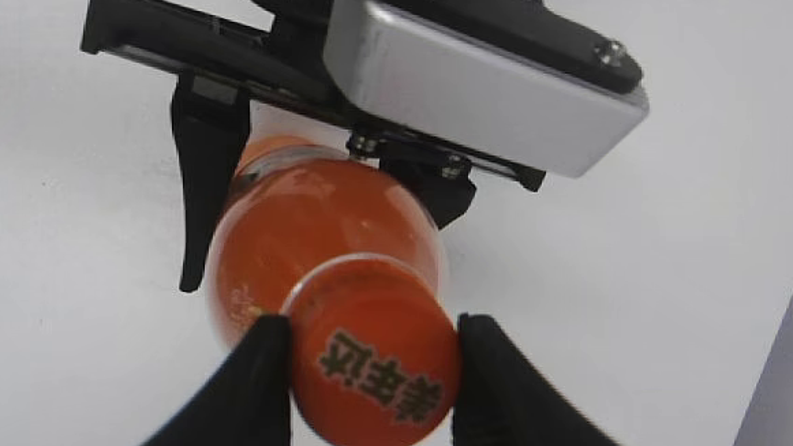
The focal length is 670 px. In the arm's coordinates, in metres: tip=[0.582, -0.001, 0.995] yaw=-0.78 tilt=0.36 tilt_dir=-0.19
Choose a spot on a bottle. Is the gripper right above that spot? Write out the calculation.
Bottle: at (322, 243)
Going straight down, the gripper lands at: (375, 369)
Offset right in the image ≈ -0.003 m
Offset up in the image ≈ 0.018 m
Image right, in the arm's axes = (cos(yaw), sin(yaw)) = (cos(-0.78), sin(-0.78)) = (0.711, -0.703)
Image up, in the arm's axes = (-sin(yaw), cos(yaw)) = (0.703, 0.711)
Move = offset right × image right + offset up × image up = -0.003 × (0.711, -0.703) + 0.018 × (0.703, 0.711) = (0.011, 0.015) m
Goal = tip + move = (0.582, -0.001) + (0.011, 0.015) = (0.593, 0.014) m
Distance to move = √(0.011² + 0.015²) = 0.019 m
Lined up (within 0.02 m)? 0.019 < 0.02, so yes
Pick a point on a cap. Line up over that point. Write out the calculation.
Cap: at (374, 352)
Going straight down, the gripper lands at: (375, 369)
Offset right in the image ≈ -0.006 m
Offset up in the image ≈ 0.010 m
Image right, in the arm's axes = (cos(yaw), sin(yaw)) = (cos(-0.78), sin(-0.78)) = (0.711, -0.703)
Image up, in the arm's axes = (-sin(yaw), cos(yaw)) = (0.703, 0.711)
Move = offset right × image right + offset up × image up = -0.006 × (0.711, -0.703) + 0.010 × (0.703, 0.711) = (0.003, 0.011) m
Goal = tip + move = (0.582, -0.001) + (0.003, 0.011) = (0.585, 0.010) m
Distance to move = √(0.003² + 0.011²) = 0.011 m
Already lined up (within 0.02 m)? 0.011 < 0.02, so yes
